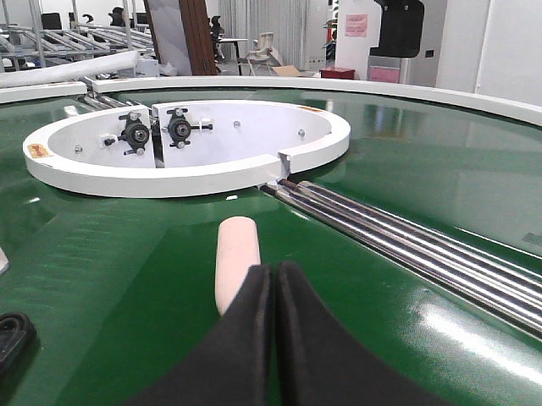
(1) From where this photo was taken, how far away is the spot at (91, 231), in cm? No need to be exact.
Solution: Looks like 52 centimetres.
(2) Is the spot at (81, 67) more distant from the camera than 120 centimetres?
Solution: yes
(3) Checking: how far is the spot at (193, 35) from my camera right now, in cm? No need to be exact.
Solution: 196 centimetres or so.
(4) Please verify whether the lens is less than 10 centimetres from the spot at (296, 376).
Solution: yes
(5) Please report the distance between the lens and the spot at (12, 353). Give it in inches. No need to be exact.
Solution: Estimated at 12 inches.
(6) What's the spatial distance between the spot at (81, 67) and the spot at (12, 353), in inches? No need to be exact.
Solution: Just about 76 inches.
